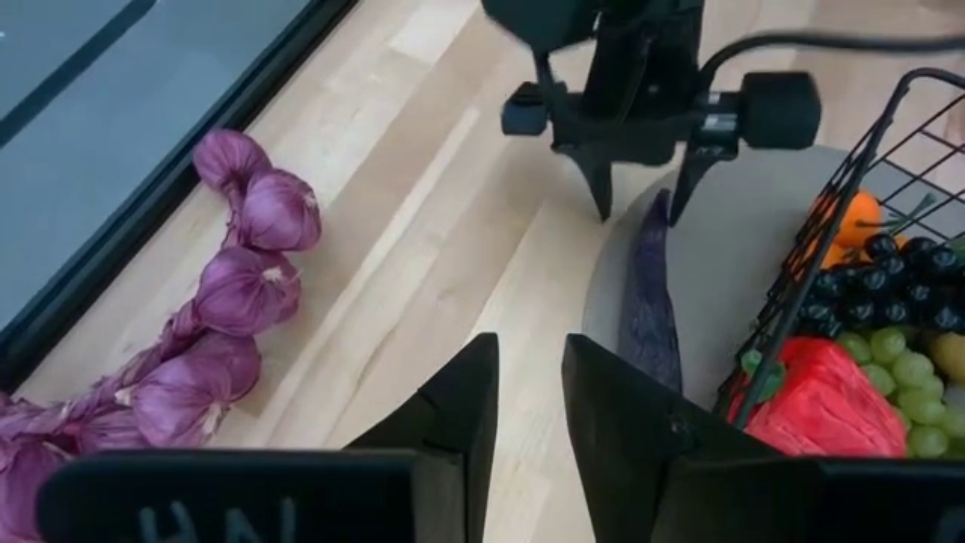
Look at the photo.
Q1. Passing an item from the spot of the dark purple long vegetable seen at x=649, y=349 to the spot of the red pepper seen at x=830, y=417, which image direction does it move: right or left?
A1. Right

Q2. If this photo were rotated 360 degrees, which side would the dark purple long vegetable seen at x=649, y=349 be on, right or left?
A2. Right

